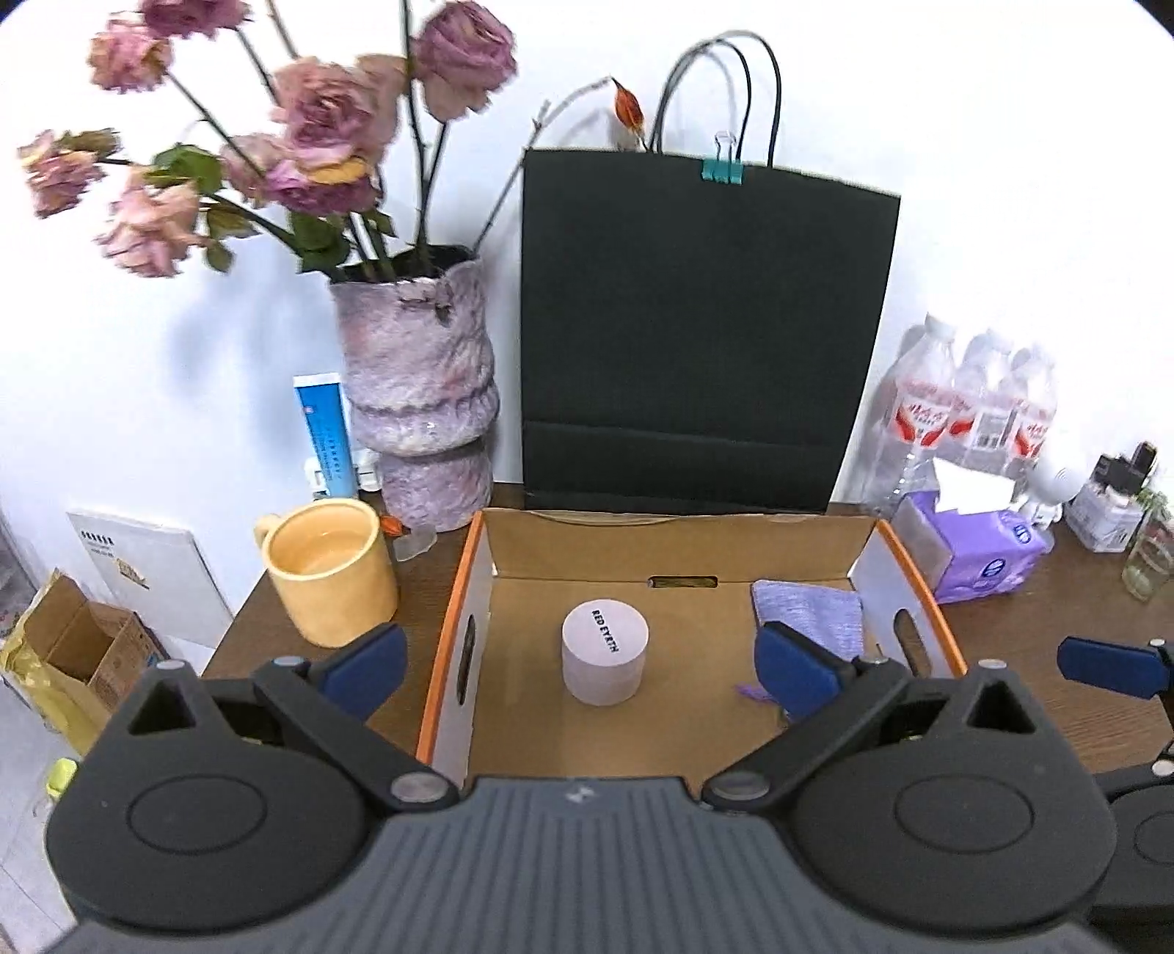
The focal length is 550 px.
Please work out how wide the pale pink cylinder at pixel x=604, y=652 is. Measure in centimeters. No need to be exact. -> 5
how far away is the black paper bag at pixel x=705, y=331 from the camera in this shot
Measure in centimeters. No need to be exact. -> 36
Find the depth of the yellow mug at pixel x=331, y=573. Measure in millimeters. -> 344
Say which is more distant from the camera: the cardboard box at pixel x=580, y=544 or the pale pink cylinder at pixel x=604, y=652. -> cardboard box
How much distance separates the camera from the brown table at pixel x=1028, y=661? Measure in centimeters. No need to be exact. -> 36
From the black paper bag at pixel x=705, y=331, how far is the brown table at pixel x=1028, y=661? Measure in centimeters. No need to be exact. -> 41
